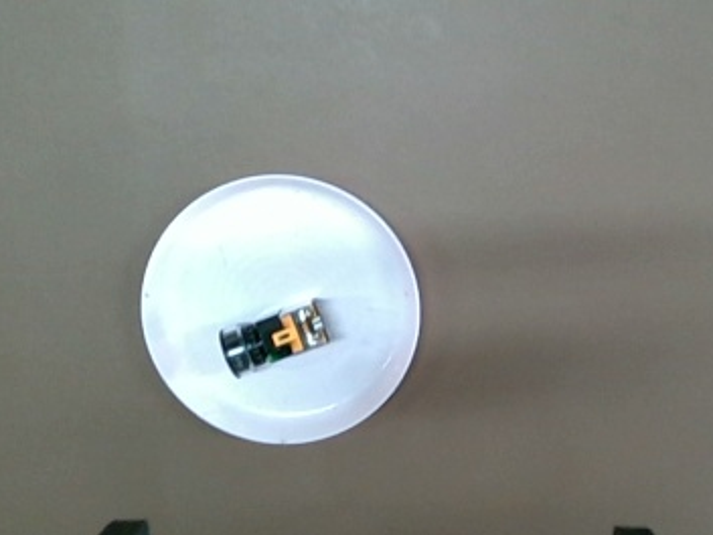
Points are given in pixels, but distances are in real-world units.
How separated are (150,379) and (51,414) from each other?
75 mm

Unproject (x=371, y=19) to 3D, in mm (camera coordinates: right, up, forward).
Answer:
(11, 162, 510)

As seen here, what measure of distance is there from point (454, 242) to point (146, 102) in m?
0.224

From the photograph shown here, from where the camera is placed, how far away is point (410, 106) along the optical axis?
20.43 inches

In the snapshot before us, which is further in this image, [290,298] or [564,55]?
[290,298]

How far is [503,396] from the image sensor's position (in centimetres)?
55.2

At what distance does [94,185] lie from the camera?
54.3 cm

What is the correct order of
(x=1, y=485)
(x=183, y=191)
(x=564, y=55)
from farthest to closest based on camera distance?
(x=1, y=485) → (x=183, y=191) → (x=564, y=55)

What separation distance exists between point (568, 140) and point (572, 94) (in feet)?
0.101

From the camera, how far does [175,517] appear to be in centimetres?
58.5

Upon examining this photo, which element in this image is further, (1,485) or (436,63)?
(1,485)

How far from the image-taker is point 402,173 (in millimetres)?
528

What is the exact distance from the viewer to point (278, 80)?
52.1cm

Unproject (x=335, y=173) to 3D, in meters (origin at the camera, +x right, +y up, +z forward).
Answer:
(-0.013, 0.063, 0.531)

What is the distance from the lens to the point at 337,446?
567 millimetres

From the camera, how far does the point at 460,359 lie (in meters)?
0.549

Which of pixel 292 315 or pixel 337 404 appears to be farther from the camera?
pixel 337 404

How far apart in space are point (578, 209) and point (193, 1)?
11.33 inches

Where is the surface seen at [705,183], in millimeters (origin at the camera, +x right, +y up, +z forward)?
(240, 58, 515)

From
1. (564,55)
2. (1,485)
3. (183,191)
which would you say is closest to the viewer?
(564,55)

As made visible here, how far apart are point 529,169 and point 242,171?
0.193m

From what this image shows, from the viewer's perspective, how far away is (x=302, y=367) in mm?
556

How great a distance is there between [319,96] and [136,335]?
8.18 inches
